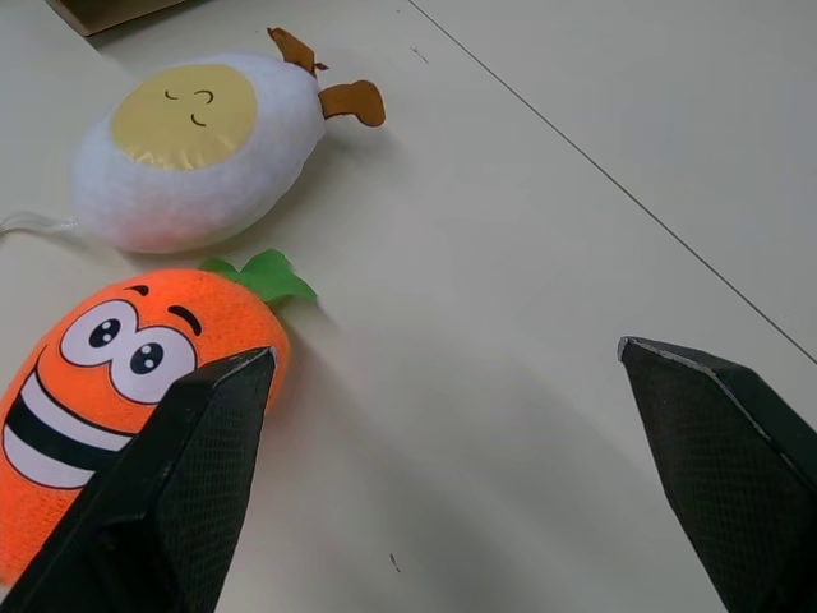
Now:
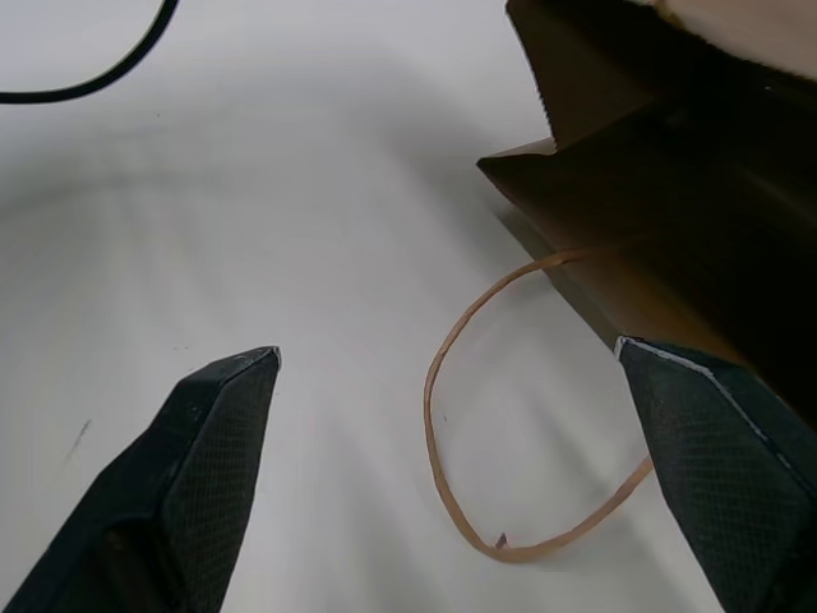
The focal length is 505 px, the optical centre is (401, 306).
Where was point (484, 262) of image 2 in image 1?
out of view
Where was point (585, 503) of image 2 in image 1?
out of view
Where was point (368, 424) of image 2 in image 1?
out of view
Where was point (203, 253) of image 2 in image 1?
out of view
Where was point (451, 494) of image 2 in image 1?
out of view
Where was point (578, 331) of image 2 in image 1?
out of view
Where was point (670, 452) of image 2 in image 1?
on the gripper
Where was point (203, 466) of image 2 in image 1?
on the gripper
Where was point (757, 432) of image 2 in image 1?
on the gripper
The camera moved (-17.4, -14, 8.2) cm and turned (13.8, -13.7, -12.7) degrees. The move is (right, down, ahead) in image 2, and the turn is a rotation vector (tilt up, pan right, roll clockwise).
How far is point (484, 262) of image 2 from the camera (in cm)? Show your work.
Same point in image 1: out of view, so can't triangulate
Estimated depth ≈ 23.4 cm
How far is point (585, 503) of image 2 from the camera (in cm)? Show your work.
Same point in image 1: out of view, so can't triangulate
Estimated depth ≈ 17.4 cm
